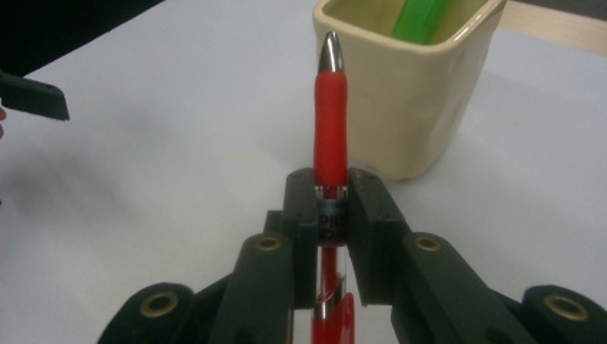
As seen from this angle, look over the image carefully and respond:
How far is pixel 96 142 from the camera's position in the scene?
11.70 inches

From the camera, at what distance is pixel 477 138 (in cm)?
24.3

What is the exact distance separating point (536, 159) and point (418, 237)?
0.214 metres

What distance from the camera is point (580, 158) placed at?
0.222 meters

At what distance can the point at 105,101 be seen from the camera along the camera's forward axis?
33.4cm

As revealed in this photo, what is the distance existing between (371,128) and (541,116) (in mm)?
156

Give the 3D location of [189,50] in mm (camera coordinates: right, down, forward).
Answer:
(-135, -144, 369)

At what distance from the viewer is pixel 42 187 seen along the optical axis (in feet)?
0.894

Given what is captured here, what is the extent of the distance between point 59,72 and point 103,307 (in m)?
0.322

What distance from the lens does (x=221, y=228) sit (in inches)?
8.94

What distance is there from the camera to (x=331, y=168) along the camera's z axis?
0.088 m

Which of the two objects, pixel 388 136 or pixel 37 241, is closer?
pixel 388 136

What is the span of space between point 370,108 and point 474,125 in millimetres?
120

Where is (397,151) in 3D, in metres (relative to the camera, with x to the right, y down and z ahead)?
(0.062, -0.013, 0.203)

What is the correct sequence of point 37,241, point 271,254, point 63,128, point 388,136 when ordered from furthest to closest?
point 63,128, point 37,241, point 388,136, point 271,254

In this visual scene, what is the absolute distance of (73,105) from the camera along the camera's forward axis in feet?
1.105

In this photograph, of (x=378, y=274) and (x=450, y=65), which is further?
(x=450, y=65)

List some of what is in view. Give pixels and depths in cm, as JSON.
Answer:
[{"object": "red pen", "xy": [329, 129], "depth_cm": 8.7}]
